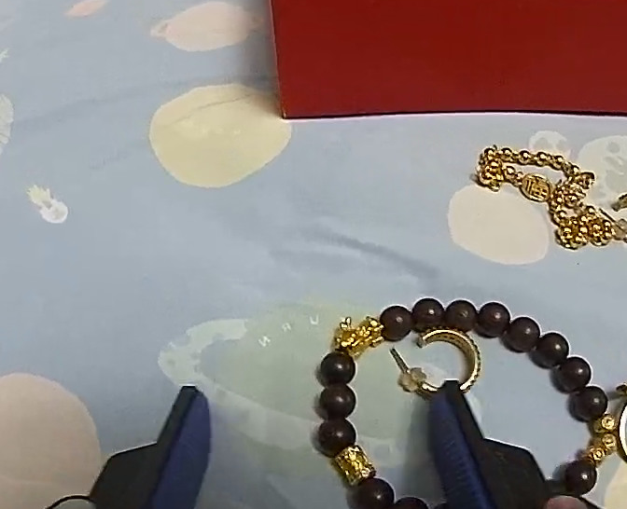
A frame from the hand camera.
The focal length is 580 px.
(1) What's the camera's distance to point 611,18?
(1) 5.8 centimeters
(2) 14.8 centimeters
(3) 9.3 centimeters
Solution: (2) 14.8 centimeters
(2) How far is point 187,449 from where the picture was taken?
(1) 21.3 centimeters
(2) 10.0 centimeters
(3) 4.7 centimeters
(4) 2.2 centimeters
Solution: (2) 10.0 centimeters
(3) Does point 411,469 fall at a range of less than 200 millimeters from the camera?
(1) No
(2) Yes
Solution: (2) Yes
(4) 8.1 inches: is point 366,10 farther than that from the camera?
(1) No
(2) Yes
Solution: (1) No
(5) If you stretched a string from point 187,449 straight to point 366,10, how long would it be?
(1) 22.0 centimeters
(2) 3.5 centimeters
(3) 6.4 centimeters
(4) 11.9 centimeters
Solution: (4) 11.9 centimeters
